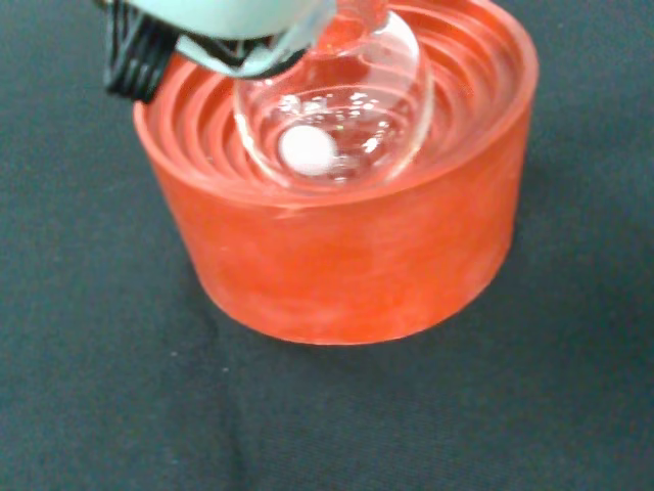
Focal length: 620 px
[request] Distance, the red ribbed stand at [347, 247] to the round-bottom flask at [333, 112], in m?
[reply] About 0.036 meters.
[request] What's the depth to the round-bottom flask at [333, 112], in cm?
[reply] 14.6 centimeters from the camera.
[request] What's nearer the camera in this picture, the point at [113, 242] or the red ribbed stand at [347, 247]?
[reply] Pretty sure it's the red ribbed stand at [347, 247].
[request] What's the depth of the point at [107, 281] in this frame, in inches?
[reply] About 7.1 inches.
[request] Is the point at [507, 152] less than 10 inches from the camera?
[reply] yes
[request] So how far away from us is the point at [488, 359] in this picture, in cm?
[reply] It's about 14.8 centimeters away.
